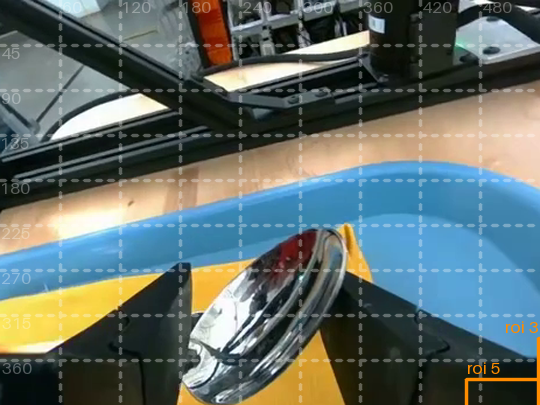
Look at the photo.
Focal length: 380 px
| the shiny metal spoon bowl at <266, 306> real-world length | 5.2 centimetres |
